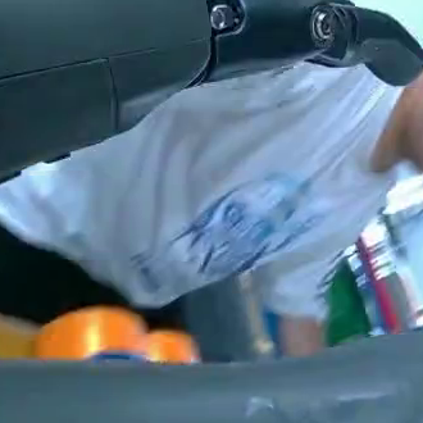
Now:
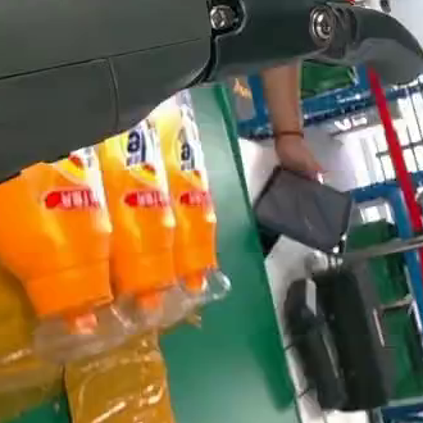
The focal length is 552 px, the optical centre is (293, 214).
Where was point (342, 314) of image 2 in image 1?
out of view
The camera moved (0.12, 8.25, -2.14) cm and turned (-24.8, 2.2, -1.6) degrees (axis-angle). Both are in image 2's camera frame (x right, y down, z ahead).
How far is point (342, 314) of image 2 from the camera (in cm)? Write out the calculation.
Same point in image 1: out of view, so can't triangulate
Estimated depth ≈ 92.1 cm
